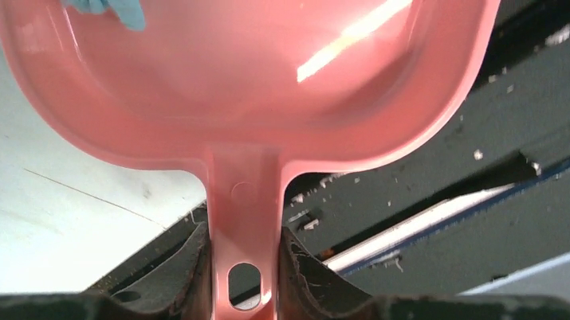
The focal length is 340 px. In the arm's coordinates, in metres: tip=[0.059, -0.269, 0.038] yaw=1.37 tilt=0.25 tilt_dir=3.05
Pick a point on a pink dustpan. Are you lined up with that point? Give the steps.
Pink dustpan: pixel (265, 91)
Spot straight below the gripper: (251, 193)
Gap right in the image ~ 0.006 m
Gap up in the image ~ 0.056 m
Image right, in the arm's axes = (cos(yaw), sin(yaw)) = (cos(1.37), sin(1.37)) = (0.199, 0.980)
Image up, in the arm's axes = (-sin(yaw), cos(yaw)) = (-0.980, 0.199)
Move = gap right * image right + gap up * image up = 0.006 * (0.199, 0.980) + 0.056 * (-0.980, 0.199) = (-0.054, 0.017) m
Goal = tip + move = (0.059, -0.269) + (-0.054, 0.017) = (0.005, -0.252) m
Length of the move = sqrt((-0.054)**2 + 0.017**2) = 0.057 m
Lined up (within 0.02 m)? 0.057 >= 0.02, so no
